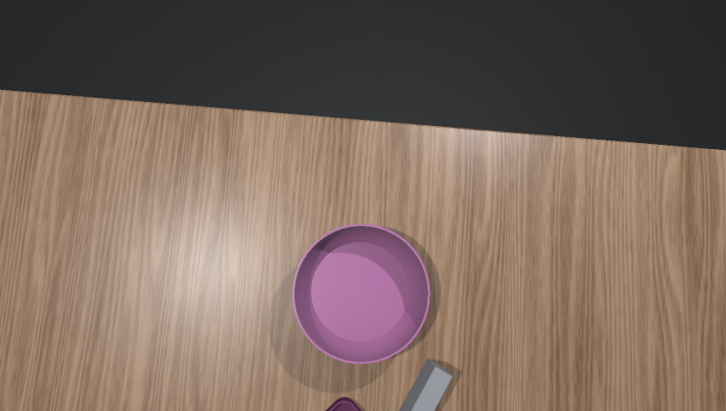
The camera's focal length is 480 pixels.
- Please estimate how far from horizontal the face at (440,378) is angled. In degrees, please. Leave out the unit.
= 0
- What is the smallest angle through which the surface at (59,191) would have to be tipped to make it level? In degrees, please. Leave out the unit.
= 0
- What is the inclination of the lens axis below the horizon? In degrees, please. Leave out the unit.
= 82
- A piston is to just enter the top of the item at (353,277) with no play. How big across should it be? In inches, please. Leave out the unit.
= 5
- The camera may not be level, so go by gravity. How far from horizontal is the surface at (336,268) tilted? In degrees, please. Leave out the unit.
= 0
